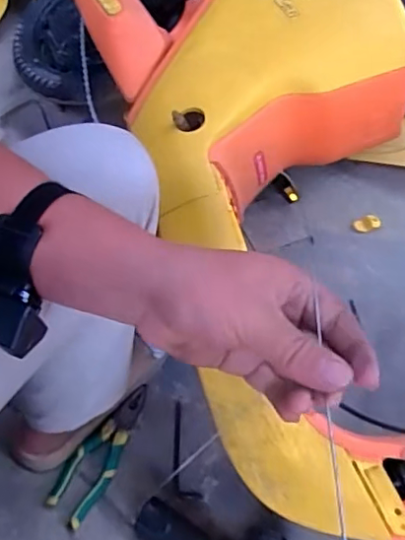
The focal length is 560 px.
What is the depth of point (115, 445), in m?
0.801
